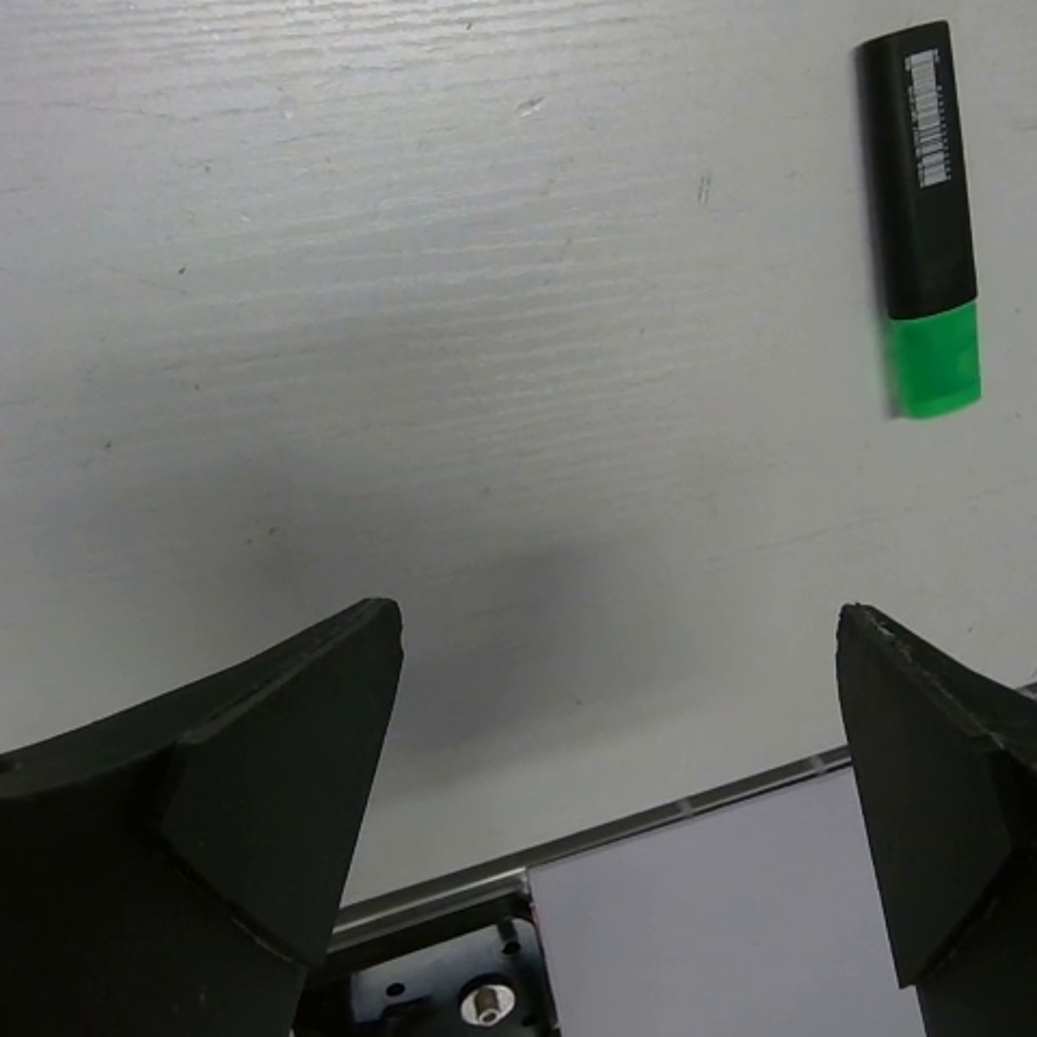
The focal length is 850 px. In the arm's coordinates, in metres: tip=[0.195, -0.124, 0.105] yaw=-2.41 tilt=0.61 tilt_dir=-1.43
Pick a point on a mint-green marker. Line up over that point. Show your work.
Mint-green marker: at (917, 182)
Going straight down, the gripper lands at: (502, 462)
Gap right in the image ~ 0.114 m
Gap up in the image ~ 0.071 m
Image right, in the arm's axes = (cos(yaw), sin(yaw)) = (cos(-2.41), sin(-2.41)) = (-0.744, -0.668)
Image up, in the arm's axes = (-sin(yaw), cos(yaw)) = (0.668, -0.744)
Move = gap right * image right + gap up * image up = 0.114 * (-0.744, -0.668) + 0.071 * (0.668, -0.744) = (-0.037, -0.129) m
Goal = tip + move = (0.195, -0.124) + (-0.037, -0.129) = (0.158, -0.253) m
Length of the move = sqrt((-0.037)**2 + (-0.129)**2) = 0.134 m
Already lined up (within 0.02 m)? 0.134 >= 0.02, so no
